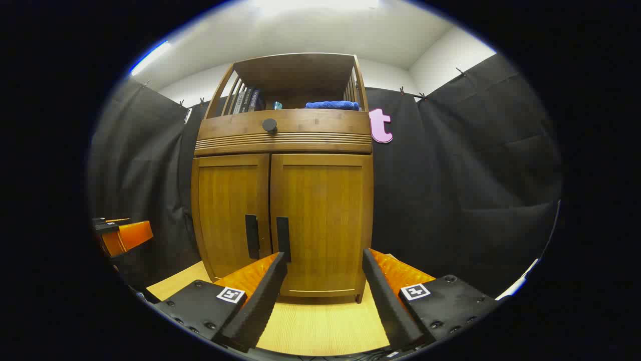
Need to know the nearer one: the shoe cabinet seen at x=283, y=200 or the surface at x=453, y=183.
the shoe cabinet seen at x=283, y=200
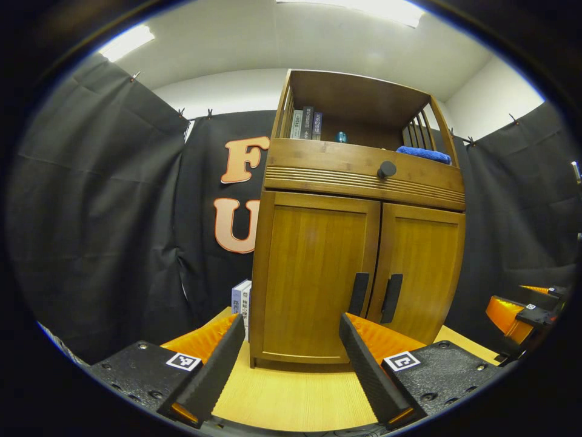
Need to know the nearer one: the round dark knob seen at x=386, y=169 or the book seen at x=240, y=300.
the round dark knob
